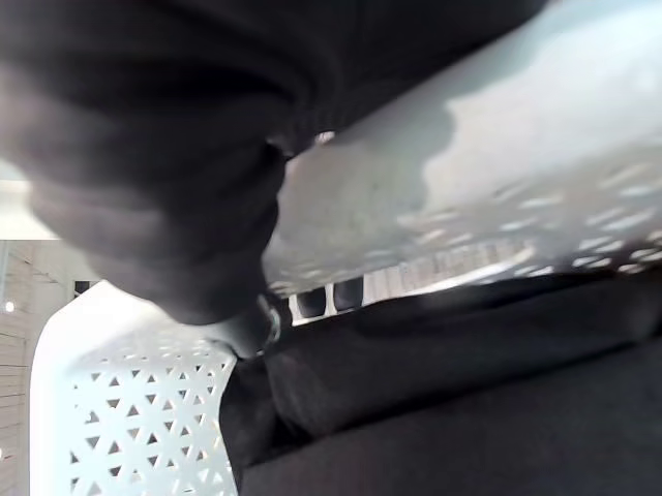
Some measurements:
Question: Depth check: which is nearer the camera, the spot at pixel x=98, y=472 or the black garment @ x=465, y=393?
Answer: The black garment @ x=465, y=393

Question: Depth check: which is nearer the camera, the spot at pixel x=125, y=20 or the spot at pixel x=338, y=462?
Answer: The spot at pixel x=125, y=20

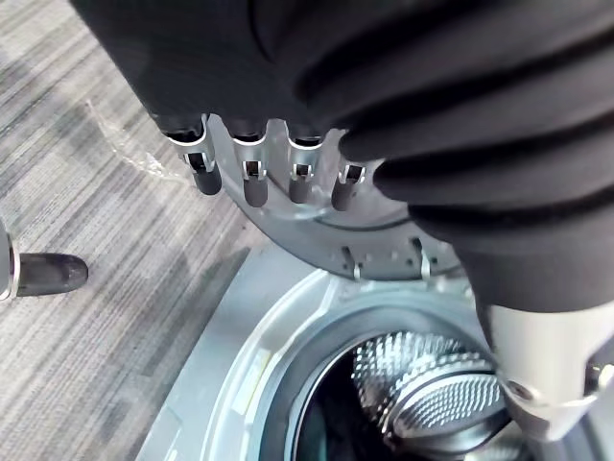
Question: Depth check: which is nearer the camera, the spot at pixel x=463, y=148 or the spot at pixel x=9, y=318?
Answer: The spot at pixel x=463, y=148

Question: Depth check: which is nearer the camera, the spot at pixel x=82, y=303 or the spot at pixel x=305, y=417?
Answer: The spot at pixel x=305, y=417

